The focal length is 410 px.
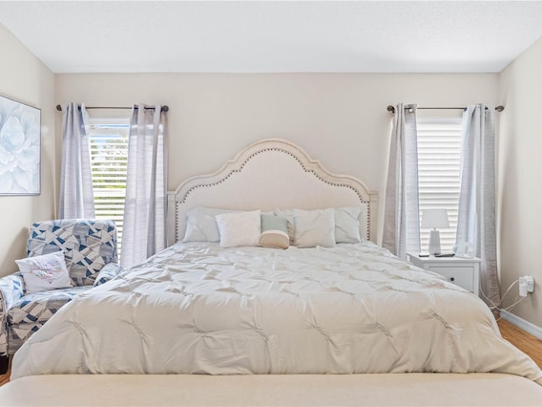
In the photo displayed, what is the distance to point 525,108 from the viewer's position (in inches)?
147

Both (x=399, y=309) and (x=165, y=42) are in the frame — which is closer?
(x=399, y=309)

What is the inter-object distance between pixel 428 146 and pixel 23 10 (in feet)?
12.6

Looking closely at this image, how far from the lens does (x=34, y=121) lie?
3.76 meters

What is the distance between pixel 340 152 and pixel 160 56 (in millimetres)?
2016

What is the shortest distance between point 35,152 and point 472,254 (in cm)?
428

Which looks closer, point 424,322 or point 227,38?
point 424,322

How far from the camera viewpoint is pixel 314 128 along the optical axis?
167 inches

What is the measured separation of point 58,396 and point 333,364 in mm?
1096

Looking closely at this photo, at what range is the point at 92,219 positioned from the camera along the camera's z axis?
3.98 m

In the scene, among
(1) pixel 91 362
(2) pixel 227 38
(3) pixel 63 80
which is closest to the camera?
(1) pixel 91 362

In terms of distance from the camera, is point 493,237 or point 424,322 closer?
point 424,322

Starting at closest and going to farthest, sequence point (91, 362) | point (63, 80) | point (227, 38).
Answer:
1. point (91, 362)
2. point (227, 38)
3. point (63, 80)

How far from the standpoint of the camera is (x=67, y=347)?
5.78 ft

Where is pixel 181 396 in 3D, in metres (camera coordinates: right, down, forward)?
(-0.34, 0.74, 1.55)

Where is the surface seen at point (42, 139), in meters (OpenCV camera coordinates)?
(-2.23, -0.62, 3.96)

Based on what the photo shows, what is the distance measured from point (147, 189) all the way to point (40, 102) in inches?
50.7

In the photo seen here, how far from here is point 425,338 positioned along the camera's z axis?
5.77ft

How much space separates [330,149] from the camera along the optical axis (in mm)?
4245

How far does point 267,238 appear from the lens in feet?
11.3

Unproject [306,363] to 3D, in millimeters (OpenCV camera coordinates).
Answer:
(152, 679, 1723)

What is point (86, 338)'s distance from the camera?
1.77m

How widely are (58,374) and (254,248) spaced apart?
1.80 m
